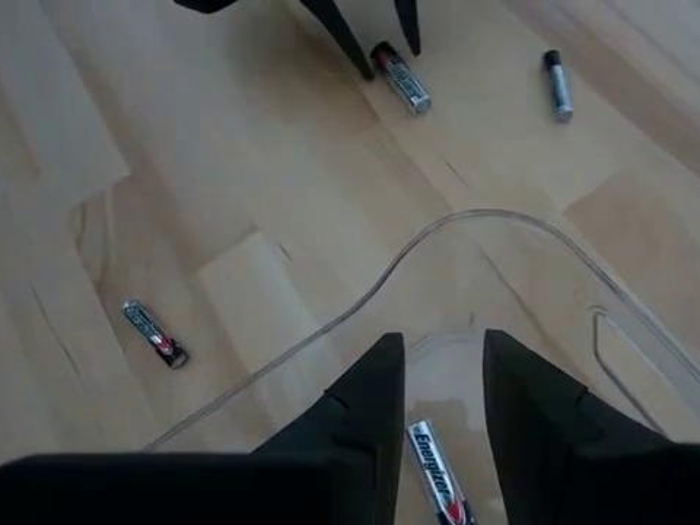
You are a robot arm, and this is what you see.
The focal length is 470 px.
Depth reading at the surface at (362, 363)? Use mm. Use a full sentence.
The image puts the surface at (362, 363) at a depth of 84 millimetres.

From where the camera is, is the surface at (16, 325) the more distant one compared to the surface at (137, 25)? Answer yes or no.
no

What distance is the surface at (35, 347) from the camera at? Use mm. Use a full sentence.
The depth of the surface at (35, 347) is 264 millimetres.

